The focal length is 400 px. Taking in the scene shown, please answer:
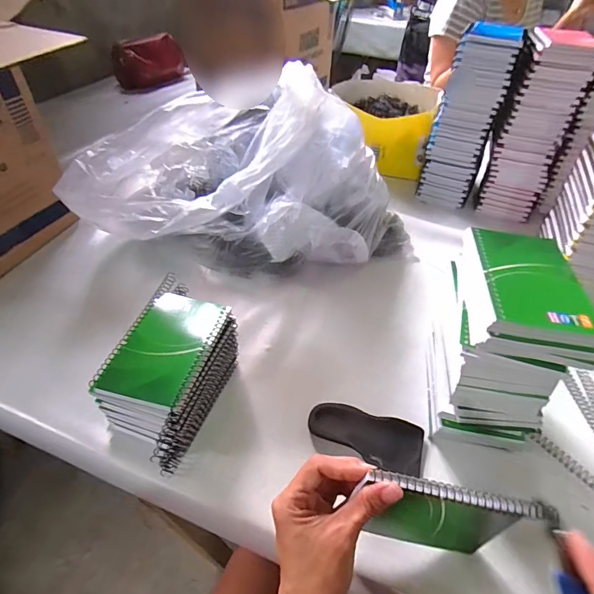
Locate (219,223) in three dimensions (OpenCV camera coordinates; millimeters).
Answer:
(-113, -107, 584)

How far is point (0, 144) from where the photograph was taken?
540 mm

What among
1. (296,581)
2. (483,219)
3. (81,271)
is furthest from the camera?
(483,219)

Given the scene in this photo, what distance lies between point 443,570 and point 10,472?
3.936ft

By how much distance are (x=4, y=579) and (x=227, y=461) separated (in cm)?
99.8

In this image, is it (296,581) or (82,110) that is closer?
(296,581)

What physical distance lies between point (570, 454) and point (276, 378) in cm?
32.3

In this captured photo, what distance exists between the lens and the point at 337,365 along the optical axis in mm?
501

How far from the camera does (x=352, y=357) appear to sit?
511mm

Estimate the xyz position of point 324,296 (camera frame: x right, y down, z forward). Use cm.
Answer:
(4.0, -0.1, 58.4)

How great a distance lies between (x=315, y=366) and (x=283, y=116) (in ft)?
1.013

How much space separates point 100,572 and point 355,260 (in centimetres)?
104.0

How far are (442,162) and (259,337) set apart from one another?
0.489m

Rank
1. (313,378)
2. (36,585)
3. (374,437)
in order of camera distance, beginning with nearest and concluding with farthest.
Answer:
1. (374,437)
2. (313,378)
3. (36,585)

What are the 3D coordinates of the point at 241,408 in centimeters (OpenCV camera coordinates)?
(-6.2, 12.5, 44.8)

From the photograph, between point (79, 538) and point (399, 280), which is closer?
point (399, 280)

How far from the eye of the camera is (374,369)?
19.55 inches

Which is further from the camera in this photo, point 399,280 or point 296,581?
point 399,280

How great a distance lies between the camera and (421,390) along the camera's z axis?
46.8 centimetres

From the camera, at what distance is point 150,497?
389 mm

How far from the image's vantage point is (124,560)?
3.400 feet

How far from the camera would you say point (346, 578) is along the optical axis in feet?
0.895

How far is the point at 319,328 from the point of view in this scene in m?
0.542
